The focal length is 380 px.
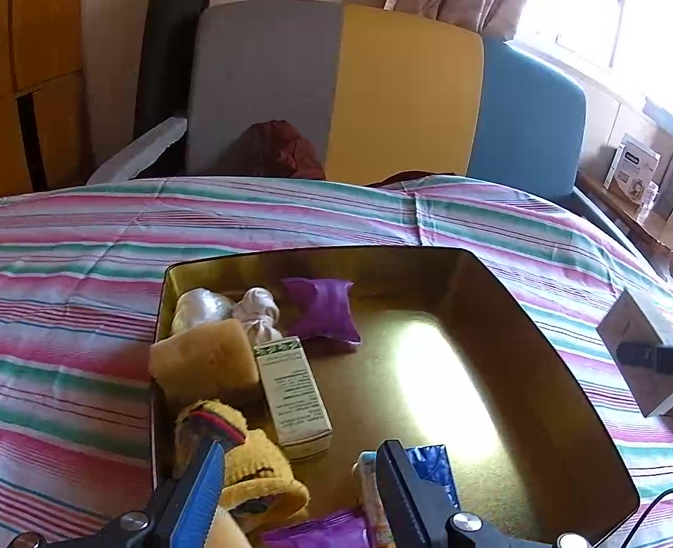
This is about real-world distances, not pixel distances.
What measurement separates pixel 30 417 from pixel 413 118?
98.1 centimetres

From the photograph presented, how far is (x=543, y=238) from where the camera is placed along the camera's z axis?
0.511m

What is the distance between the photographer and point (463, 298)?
1.169 feet

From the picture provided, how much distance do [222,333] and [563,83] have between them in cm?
119.1

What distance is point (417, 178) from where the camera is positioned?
632 mm

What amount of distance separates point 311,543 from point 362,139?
0.937m

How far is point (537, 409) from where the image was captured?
0.260m

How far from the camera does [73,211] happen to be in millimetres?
431

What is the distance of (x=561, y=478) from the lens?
0.706 feet

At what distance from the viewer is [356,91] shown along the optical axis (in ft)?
2.935

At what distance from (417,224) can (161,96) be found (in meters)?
0.861

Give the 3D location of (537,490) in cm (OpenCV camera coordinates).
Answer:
(14.8, 14.2, 20.8)

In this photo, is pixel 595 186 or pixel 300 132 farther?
pixel 595 186

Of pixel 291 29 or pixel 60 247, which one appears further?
pixel 291 29

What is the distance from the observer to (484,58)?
86.6 cm

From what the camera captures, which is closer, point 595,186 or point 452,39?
point 452,39

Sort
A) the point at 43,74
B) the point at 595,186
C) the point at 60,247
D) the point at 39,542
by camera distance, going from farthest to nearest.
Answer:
the point at 595,186, the point at 43,74, the point at 60,247, the point at 39,542

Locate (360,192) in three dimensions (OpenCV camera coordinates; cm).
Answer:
(3.4, -11.4, 52.1)

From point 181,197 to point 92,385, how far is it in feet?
0.998

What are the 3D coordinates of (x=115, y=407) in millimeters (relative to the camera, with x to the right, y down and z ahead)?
(-154, 88, 219)

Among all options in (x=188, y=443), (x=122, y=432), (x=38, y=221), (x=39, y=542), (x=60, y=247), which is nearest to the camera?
(x=39, y=542)

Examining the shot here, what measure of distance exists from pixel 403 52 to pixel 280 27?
0.317 metres

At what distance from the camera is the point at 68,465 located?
0.572 feet
